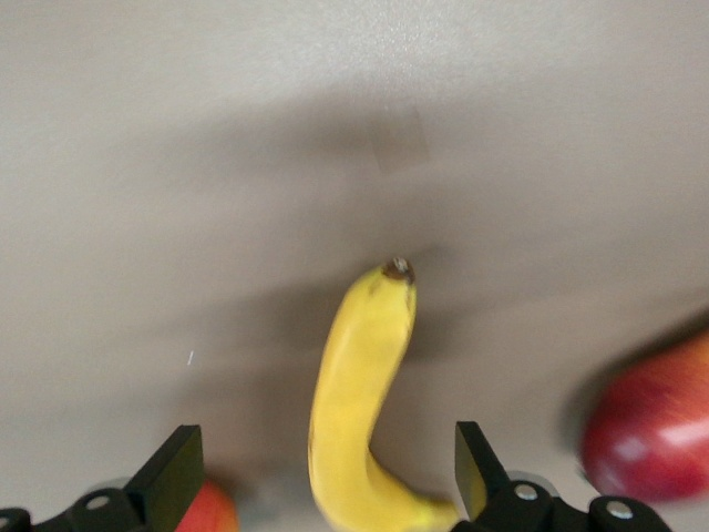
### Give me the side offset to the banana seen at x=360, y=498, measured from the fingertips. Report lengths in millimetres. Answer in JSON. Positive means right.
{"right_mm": 12}

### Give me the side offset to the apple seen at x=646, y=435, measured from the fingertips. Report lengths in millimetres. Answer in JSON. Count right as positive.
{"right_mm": 151}

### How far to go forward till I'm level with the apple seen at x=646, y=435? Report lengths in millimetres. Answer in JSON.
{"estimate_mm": 41}

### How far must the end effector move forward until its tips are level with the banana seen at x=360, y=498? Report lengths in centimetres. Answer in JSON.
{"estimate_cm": 7.5}

